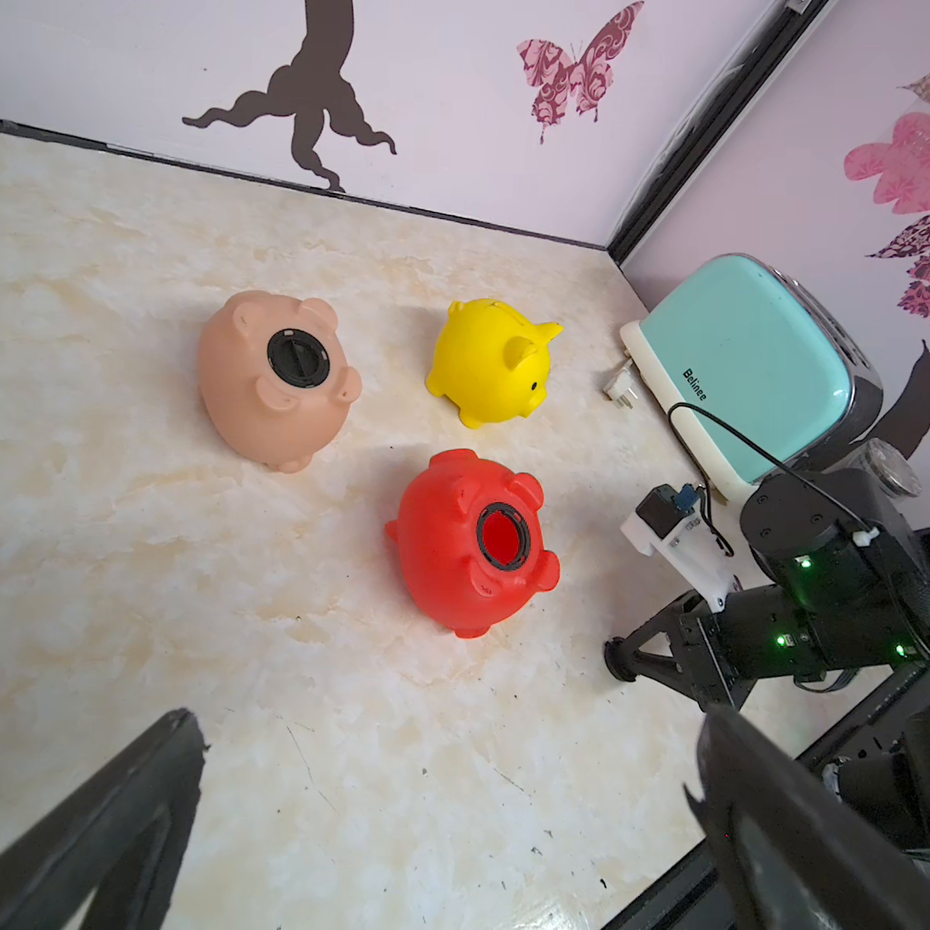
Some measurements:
**Question:** Which side of the red pig near <466, 546> is the midpoint between the peach-pink pig near <274, 377> and the red pig near <466, 546>, left or right?
**Answer:** left

**Question:** In a swap of the peach-pink pig near <274, 377> and the red pig near <466, 546>, is the peach-pink pig near <274, 377>'s trip across the image toward the left or right?
**Answer:** right

